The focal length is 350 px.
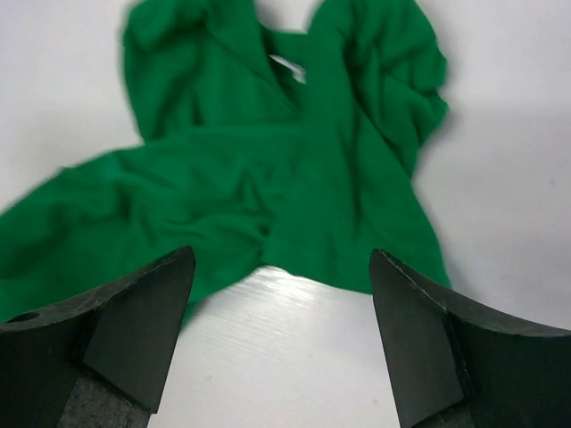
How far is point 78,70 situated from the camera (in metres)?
0.336

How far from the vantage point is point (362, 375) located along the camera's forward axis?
0.903 ft

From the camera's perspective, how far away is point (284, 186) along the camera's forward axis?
0.277 meters

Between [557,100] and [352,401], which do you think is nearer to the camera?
[557,100]

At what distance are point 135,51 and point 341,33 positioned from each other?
0.583 ft

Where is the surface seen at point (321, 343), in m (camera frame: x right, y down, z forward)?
(0.023, 0.106, 0.283)

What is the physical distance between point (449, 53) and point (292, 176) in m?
0.142

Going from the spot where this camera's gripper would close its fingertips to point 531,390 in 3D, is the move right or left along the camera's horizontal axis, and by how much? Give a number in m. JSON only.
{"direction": "right", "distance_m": 0.041}

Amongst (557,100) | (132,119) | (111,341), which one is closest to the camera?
(111,341)

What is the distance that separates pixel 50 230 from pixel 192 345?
17.0 centimetres

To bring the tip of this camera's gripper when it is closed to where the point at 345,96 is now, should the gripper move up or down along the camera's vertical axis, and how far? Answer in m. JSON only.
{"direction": "up", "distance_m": 0.092}

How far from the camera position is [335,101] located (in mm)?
228

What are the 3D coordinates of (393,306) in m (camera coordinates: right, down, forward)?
(0.033, 0.030, 0.113)

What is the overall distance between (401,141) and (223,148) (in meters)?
0.137

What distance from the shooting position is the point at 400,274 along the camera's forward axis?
110 mm

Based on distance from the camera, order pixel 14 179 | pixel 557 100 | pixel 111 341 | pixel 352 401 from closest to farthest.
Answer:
pixel 111 341 < pixel 557 100 < pixel 352 401 < pixel 14 179

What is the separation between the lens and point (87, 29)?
13.01 inches

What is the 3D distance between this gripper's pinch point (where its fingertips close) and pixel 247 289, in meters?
0.160

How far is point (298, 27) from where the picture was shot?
273 millimetres

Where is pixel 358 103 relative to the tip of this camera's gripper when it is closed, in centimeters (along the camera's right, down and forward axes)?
(4.8, -9.0, 8.2)

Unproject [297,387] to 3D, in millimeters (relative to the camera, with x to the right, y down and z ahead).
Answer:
(4, 146, 291)

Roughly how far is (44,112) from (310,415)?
15.10 inches

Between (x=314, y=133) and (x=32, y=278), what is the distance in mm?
297

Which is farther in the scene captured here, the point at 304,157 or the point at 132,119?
the point at 132,119

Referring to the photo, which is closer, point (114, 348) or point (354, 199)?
point (114, 348)

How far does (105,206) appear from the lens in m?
0.314

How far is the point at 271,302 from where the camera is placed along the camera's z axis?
0.961ft
